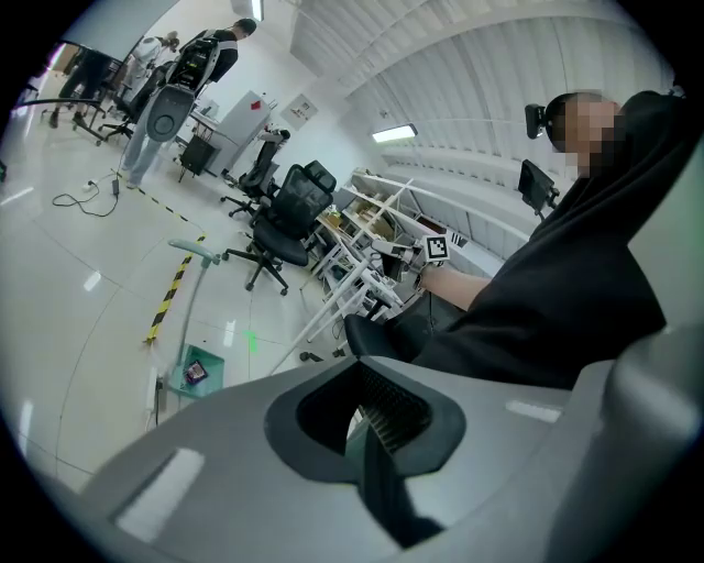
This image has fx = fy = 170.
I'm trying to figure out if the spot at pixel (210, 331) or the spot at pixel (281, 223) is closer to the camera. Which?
the spot at pixel (210, 331)
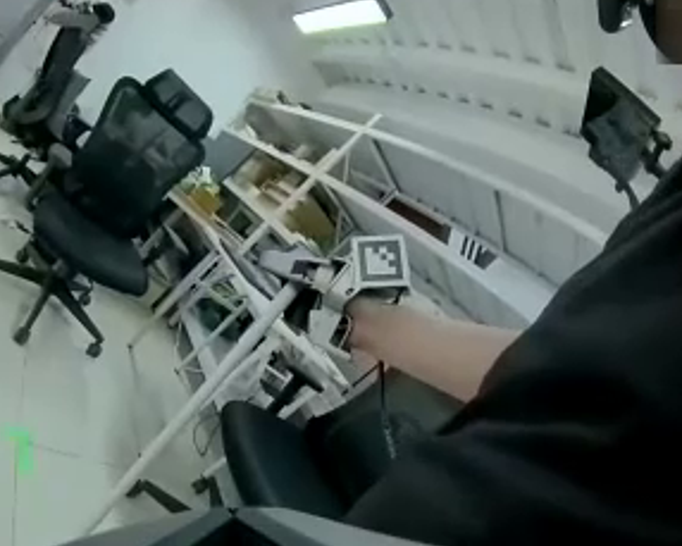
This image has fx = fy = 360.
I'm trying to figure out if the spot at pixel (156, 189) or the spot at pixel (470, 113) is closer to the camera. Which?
the spot at pixel (156, 189)
